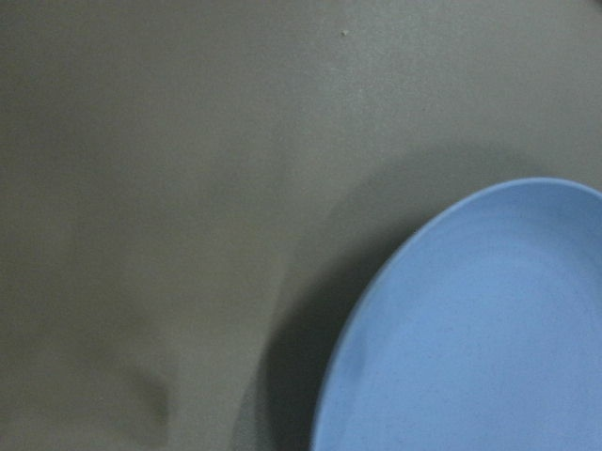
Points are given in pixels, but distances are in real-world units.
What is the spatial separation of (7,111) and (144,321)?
0.08 m

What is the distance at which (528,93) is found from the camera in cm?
22.3

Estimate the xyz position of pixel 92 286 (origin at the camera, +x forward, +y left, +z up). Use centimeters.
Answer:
(14.7, 7.0, -2.0)

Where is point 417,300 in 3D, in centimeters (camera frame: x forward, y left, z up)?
(19.2, -5.1, -3.2)

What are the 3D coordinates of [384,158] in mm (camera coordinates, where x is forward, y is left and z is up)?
(191, -36, 30)

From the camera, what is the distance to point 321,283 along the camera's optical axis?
0.588ft

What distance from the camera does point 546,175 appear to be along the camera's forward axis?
0.747ft

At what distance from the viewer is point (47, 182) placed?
142 mm

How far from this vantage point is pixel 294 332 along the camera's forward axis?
0.17 m

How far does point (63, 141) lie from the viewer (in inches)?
5.66

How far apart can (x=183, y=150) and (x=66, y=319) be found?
0.228ft

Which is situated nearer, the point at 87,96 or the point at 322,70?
the point at 87,96

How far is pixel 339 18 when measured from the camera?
0.597 ft

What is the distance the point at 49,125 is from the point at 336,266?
0.379 ft

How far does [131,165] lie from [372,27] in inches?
4.59

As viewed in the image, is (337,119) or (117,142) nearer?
(117,142)

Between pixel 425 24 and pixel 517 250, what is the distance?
11.5 cm

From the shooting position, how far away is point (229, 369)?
0.541 ft

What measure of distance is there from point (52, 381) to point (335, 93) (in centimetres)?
14.8

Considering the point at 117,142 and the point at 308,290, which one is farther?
the point at 308,290

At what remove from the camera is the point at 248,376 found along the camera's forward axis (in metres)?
0.17
